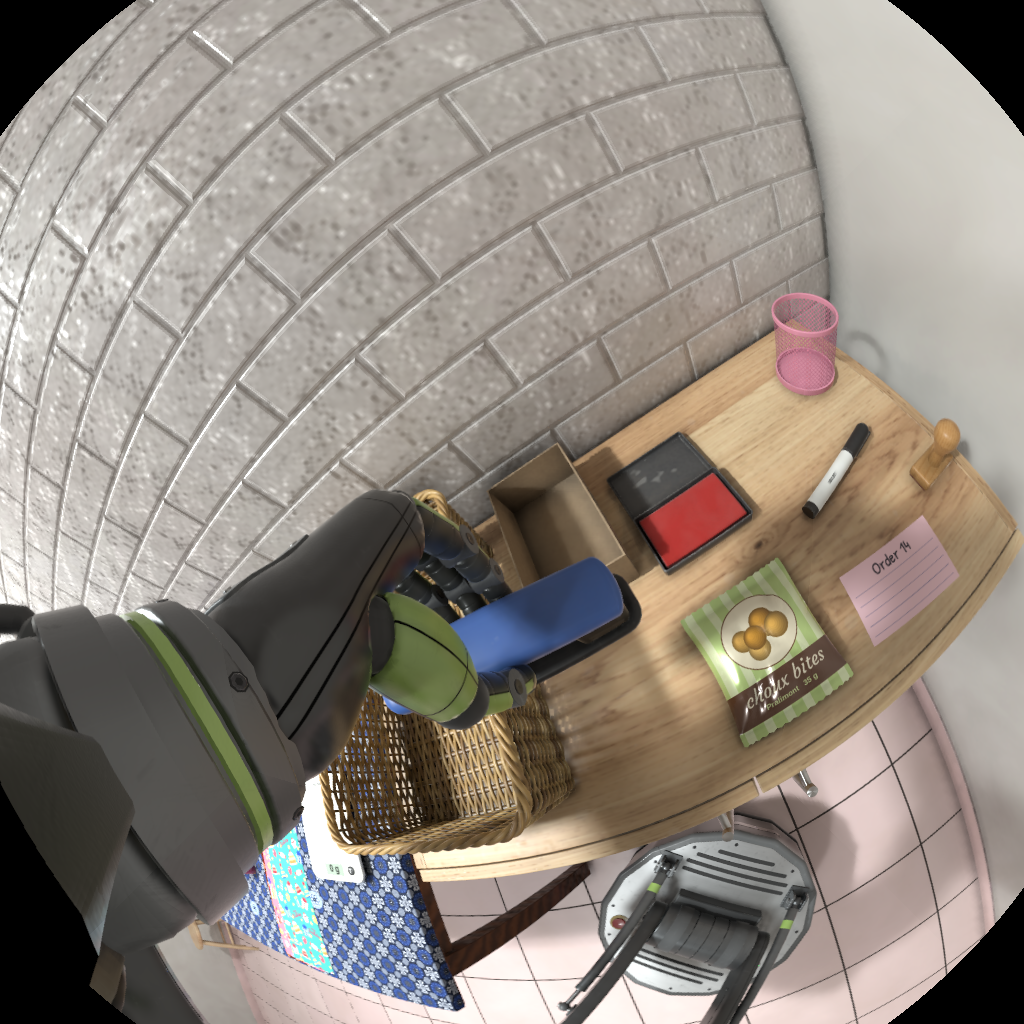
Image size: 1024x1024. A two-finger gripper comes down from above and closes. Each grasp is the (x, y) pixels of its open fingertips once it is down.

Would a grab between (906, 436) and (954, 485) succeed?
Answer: No

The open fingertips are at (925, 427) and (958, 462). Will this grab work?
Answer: Yes

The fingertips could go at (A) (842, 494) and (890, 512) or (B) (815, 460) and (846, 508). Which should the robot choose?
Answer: B

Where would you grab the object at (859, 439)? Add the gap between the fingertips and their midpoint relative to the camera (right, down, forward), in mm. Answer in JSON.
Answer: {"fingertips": [[825, 461], [852, 480]], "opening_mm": 37, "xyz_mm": [342, -43, 296]}

